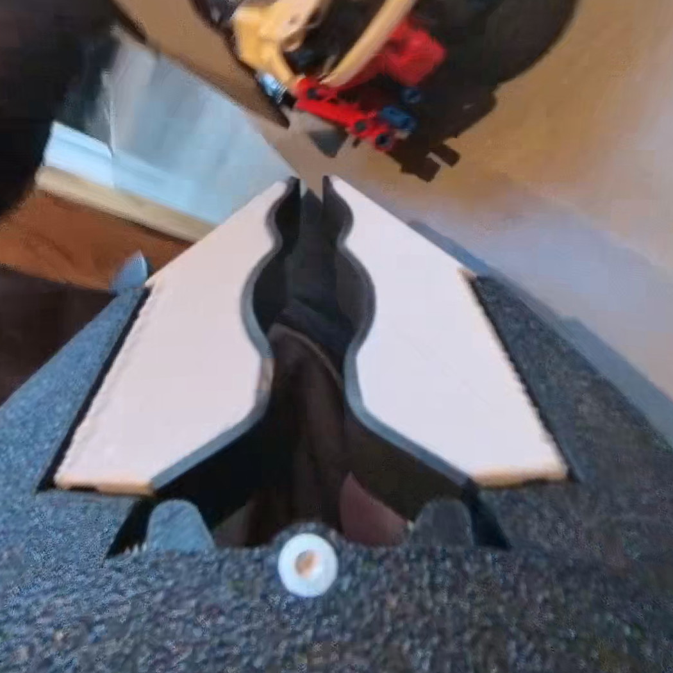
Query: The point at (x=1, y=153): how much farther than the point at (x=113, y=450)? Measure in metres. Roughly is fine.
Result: around 0.31 m
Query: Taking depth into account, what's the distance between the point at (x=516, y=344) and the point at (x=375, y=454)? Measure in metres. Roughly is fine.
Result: around 0.03 m
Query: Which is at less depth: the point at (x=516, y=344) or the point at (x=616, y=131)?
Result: the point at (x=516, y=344)
